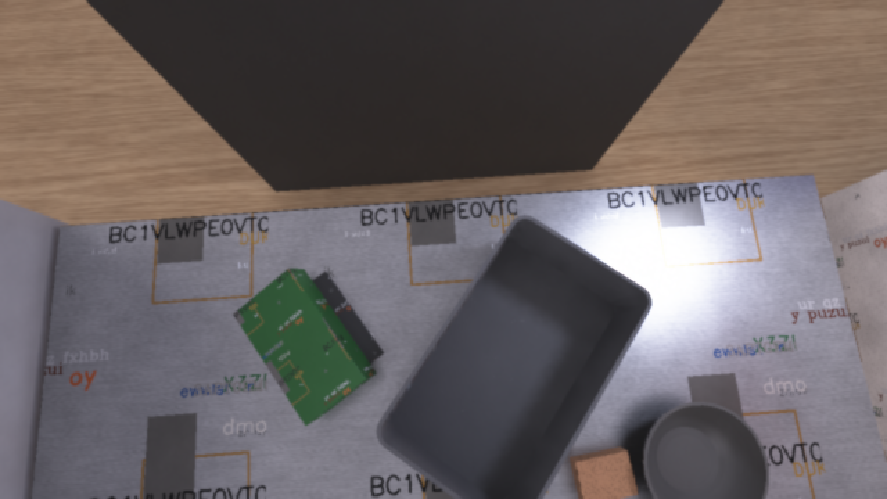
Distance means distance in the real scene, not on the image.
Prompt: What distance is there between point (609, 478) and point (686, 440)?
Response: about 3.9 inches

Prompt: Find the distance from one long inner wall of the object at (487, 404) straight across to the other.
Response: about 5.6 inches

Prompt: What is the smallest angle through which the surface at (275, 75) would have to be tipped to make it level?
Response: about 90 deg

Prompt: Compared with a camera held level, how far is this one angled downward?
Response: about 77 deg

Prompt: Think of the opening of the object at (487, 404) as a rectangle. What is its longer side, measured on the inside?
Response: about 9.5 inches

